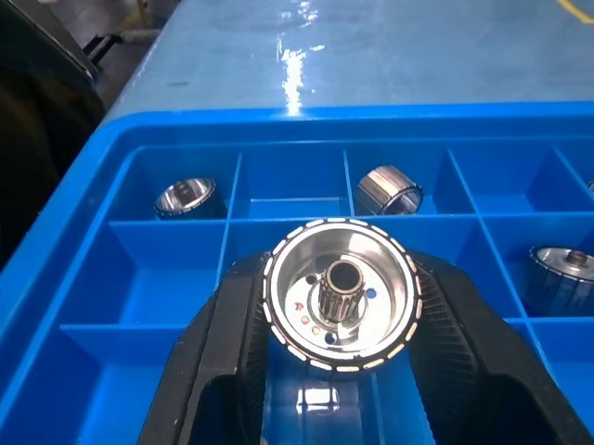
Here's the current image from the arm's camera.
The spot at pixel x=65, y=355 has a depth from the camera of 11.8 centimetres.
The spot at pixel x=578, y=395 has a depth from the camera of 13.5 centimetres.
Seen from the camera, the spot at pixel x=306, y=358 lies at a depth of 7.5 centimetres.
The estimated distance from the spot at pixel x=306, y=358 to the spot at pixel x=372, y=297 is 2.1 centimetres.
The spot at pixel x=27, y=268 has a depth from the camera of 11.6 centimetres.
The estimated depth of the spot at pixel x=372, y=297 from the camera is 8.5 centimetres.
